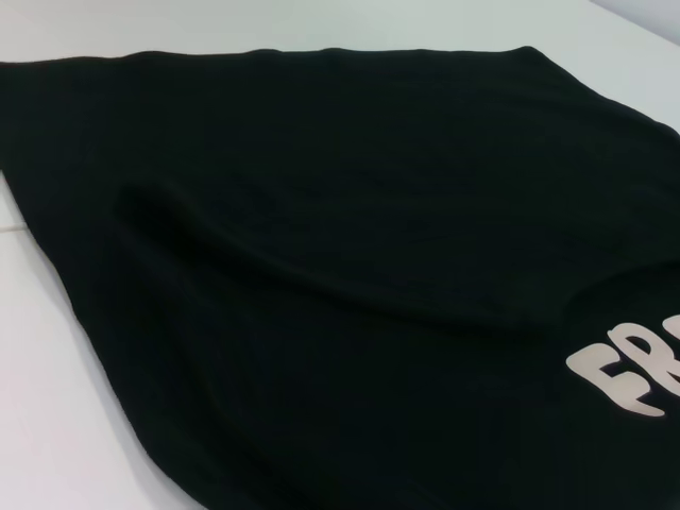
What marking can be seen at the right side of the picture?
Pale, wavy printed letters

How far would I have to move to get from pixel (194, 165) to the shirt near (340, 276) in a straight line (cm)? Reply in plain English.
11.0 centimetres

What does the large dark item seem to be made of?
It seems to be made of soft fabric.

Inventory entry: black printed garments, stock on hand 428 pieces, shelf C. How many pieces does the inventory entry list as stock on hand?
428 pieces

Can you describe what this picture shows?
A black piece of fabric, probably a shirt, with pale printed letters lies spread on a white surface, with a raised fold running across it.

